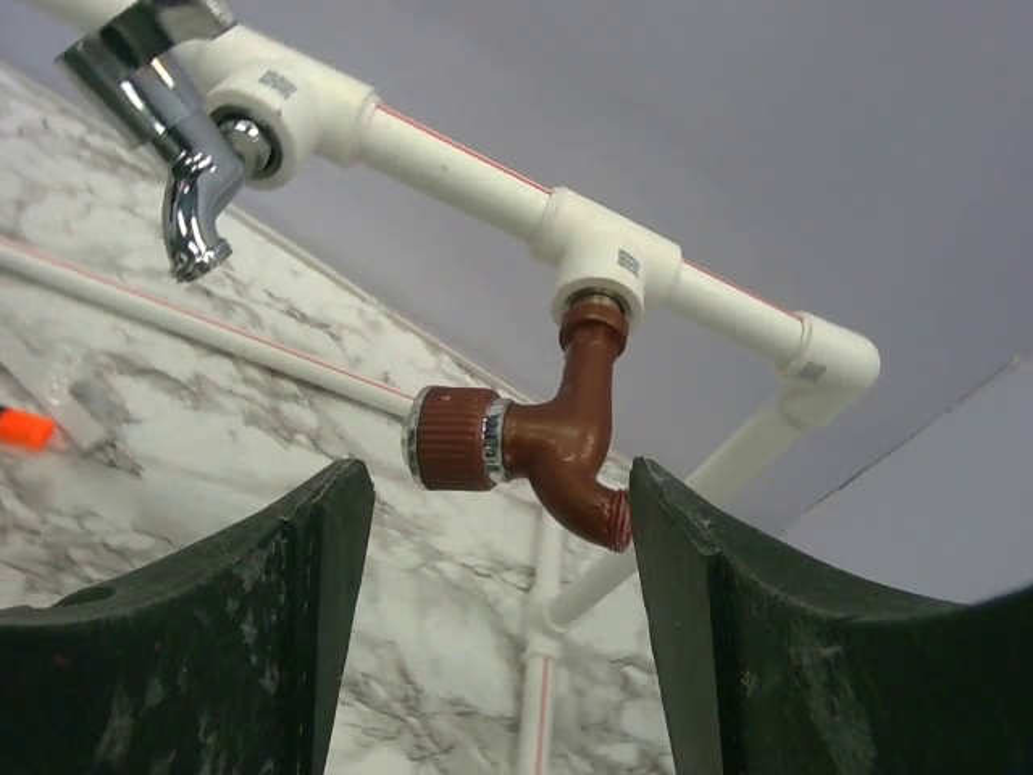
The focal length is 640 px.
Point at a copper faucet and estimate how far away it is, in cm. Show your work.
Location: (468, 439)
Endpoints: (405, 425), (610, 422)
Apparent size = sqrt((610 - 405)^2 + (425 - 422)^2) = 205 px
Actual size ≈ 6.9 cm
Distance = focal length * actual size / apparent size = 640 * 6.9 / 205 = 21.5 cm
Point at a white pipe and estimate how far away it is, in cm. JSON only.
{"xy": [765, 435], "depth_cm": 34.1}
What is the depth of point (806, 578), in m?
0.08
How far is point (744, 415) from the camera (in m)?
0.69
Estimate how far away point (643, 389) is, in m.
0.72
